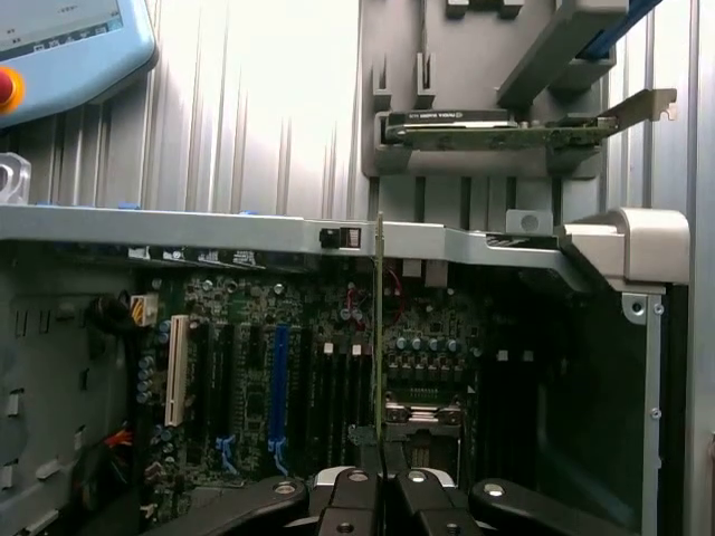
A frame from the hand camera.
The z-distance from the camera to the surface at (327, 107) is 38.2 centimetres.
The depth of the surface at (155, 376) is 35.4 centimetres.
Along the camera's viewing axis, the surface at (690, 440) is 37.5 centimetres out.
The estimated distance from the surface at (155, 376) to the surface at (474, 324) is 26.1 centimetres.
